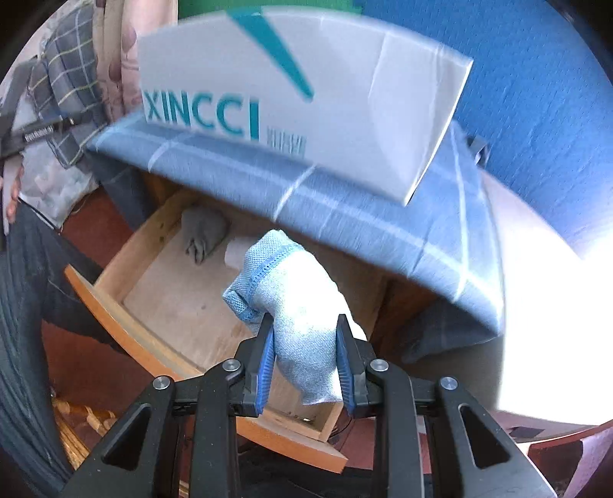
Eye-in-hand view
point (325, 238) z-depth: 0.143 meters.
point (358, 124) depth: 0.128 meters.
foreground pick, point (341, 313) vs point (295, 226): Point (341, 313).
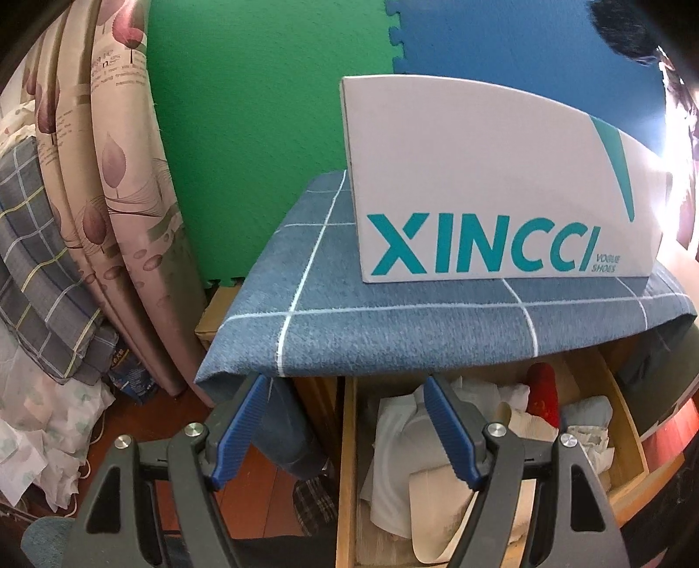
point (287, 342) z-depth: 0.124 meters.
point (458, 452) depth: 0.072 meters.
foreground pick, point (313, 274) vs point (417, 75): Point (417, 75).
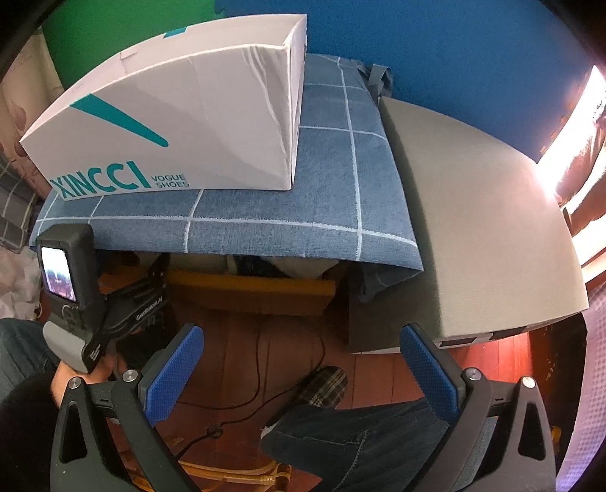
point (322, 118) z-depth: 0.228 meters.
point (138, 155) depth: 0.135 meters.
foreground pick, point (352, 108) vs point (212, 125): Point (212, 125).
